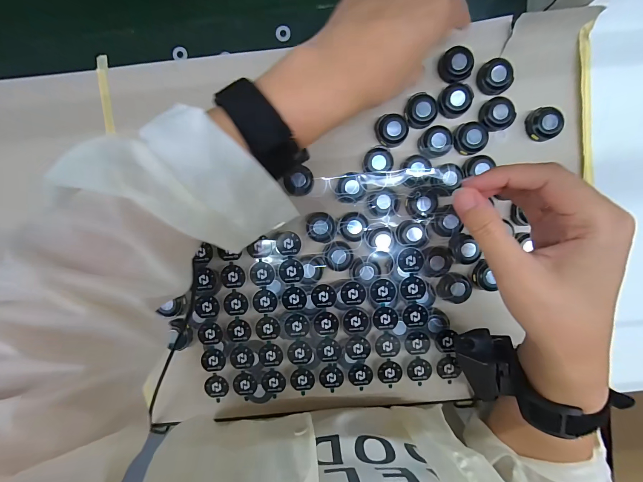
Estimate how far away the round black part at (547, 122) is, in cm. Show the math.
Endpoints: (524, 124), (564, 124)
Physical span ≈ 3.8 cm
Span in the image = 564 − 524 = 40 px
Focal length ≈ 290 px
Depth = focal length × physical span ÷ span in the image = 290 × 3.8 ÷ 40 = 27.6 cm
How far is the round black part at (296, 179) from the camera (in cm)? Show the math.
Endpoints: (286, 192), (311, 172)
Physical span ≈ 3.1 cm
Span in the image = √((311 − 286)² + (192 − 172)²) = 32 px
Depth = focal length × physical span ÷ span in the image = 290 × 3.1 ÷ 32 = 28.1 cm
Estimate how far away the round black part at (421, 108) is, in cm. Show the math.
Endpoints: (421, 92), (421, 129)
Physical span ≈ 3.4 cm
Span in the image = 129 − 92 = 37 px
Depth = focal length × physical span ÷ span in the image = 290 × 3.4 ÷ 37 = 26.6 cm
